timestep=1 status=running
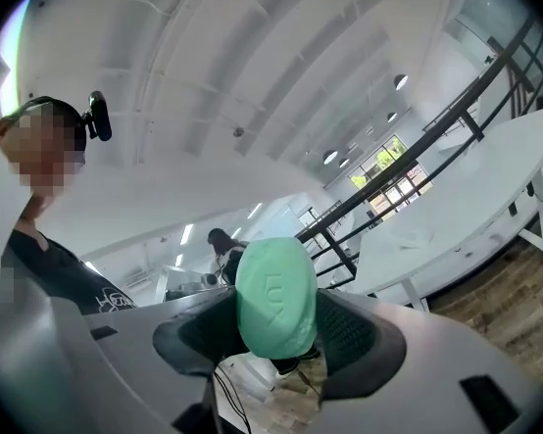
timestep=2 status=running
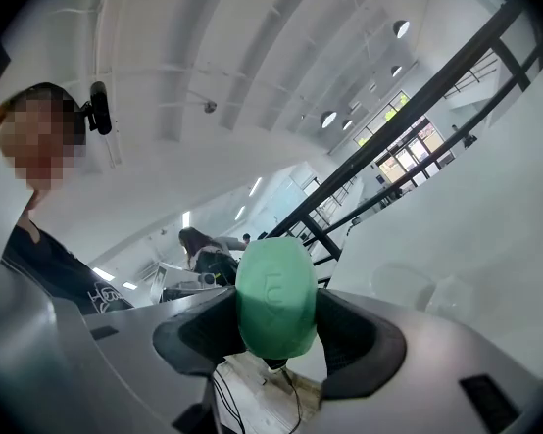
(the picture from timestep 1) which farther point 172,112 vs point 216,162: point 216,162
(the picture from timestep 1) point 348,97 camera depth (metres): 4.00
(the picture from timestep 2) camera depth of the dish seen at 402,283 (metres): 0.21
